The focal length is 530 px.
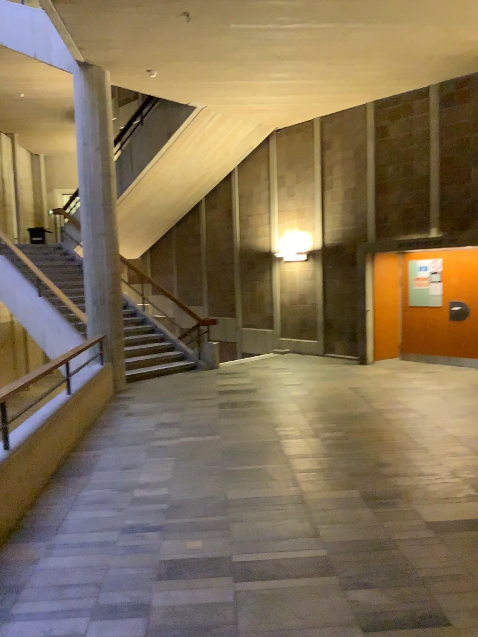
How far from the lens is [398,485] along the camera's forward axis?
4.14 m

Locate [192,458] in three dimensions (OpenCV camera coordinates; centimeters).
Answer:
(-43, 136, 489)

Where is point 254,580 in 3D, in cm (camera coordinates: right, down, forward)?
(9, 152, 299)

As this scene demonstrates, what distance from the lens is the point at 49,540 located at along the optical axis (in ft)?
11.4

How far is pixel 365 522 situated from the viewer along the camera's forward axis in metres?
3.59

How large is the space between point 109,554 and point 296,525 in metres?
1.24

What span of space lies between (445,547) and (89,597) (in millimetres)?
2122

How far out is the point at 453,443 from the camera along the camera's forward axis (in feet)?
15.4

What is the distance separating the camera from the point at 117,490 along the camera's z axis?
424 cm

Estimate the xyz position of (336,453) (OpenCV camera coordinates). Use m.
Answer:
(0.89, 1.28, 4.76)

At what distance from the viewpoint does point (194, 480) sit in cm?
441

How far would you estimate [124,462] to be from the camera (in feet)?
15.8

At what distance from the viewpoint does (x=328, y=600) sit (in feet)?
9.22

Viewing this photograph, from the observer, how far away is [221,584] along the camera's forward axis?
116 inches
